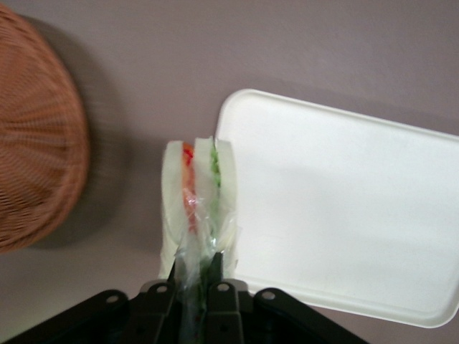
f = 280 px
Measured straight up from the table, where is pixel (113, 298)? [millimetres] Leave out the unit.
266
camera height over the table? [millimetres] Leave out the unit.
351
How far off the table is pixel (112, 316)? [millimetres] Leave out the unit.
272
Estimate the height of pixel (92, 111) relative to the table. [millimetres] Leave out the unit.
0
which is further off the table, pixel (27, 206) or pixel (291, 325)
pixel (291, 325)
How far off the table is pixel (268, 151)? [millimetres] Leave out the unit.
0
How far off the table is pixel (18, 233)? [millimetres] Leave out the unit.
41
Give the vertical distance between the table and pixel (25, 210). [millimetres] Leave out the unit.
21
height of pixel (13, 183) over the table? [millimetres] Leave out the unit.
15
